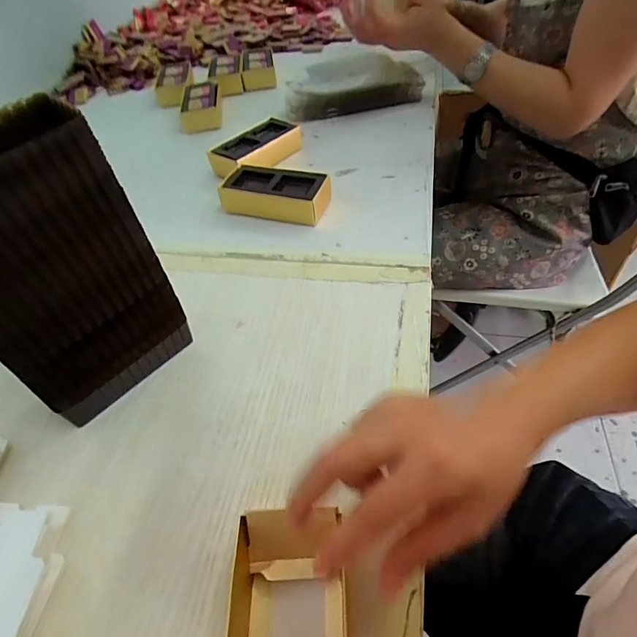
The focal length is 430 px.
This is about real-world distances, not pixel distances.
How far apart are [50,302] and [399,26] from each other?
21.00 inches

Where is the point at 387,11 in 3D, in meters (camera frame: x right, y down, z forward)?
(0.084, -0.375, 0.527)

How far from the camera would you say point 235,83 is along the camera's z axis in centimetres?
73.4

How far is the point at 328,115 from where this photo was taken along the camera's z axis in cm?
64.3

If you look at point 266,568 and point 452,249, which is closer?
point 266,568

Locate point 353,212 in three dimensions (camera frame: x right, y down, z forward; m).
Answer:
(0.039, -0.118, 0.478)

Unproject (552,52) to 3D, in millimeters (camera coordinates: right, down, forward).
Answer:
(331, -377, 611)

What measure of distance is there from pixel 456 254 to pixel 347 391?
0.503m

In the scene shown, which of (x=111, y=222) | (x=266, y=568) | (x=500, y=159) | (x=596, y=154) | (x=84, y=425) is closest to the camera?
(x=266, y=568)

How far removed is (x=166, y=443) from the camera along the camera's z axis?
0.308 m

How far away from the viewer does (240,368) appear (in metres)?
0.354

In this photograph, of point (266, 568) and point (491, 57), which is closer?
point (266, 568)

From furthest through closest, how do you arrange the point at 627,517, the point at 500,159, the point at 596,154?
1. the point at 500,159
2. the point at 596,154
3. the point at 627,517

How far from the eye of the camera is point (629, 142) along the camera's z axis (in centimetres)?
66.5

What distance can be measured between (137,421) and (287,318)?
14.4 cm

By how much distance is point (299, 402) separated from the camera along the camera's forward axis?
32.6 cm

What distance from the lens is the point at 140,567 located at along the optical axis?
10.17 inches

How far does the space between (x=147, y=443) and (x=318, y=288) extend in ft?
0.638

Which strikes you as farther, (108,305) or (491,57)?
(491,57)

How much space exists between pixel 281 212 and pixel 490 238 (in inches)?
17.04

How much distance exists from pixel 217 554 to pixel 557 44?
73.9 centimetres

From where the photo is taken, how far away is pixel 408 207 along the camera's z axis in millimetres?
481

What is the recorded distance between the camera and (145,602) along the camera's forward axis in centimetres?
24.6
